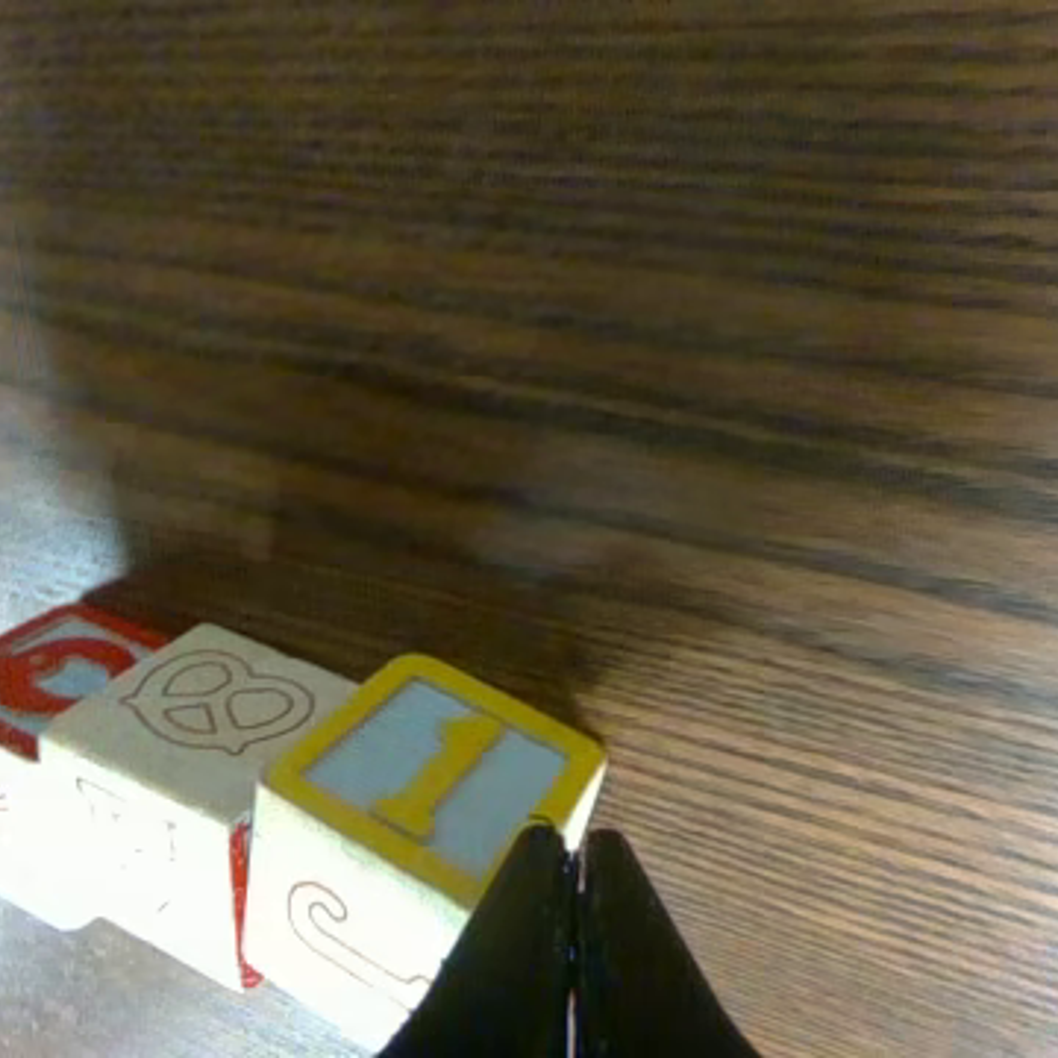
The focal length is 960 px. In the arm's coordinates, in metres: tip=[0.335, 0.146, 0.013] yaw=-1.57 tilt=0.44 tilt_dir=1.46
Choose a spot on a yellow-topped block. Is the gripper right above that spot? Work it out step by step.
Yellow-topped block: at (421, 771)
Going straight down, the gripper lands at: (649, 752)
Gap right in the image ≈ -0.020 m
Gap up in the image ≈ 0.003 m
Image right, in the arm's axes = (cos(yaw), sin(yaw)) = (cos(-1.57), sin(-1.57)) = (0.001, -1.000)
Image up, in the arm's axes = (-sin(yaw), cos(yaw)) = (1.000, 0.001)
Move = gap right × image right + gap up × image up = -0.020 × (0.001, -1.000) + 0.003 × (1.000, 0.001) = (0.003, 0.020) m
Target = tip + move = (0.335, 0.146) + (0.003, 0.020) = (0.338, 0.166) m
Distance to move = √(0.003² + 0.020²) = 0.02022 m
Lined up (within 0.02 m)? 0.02022 ≥ 0.02, so no
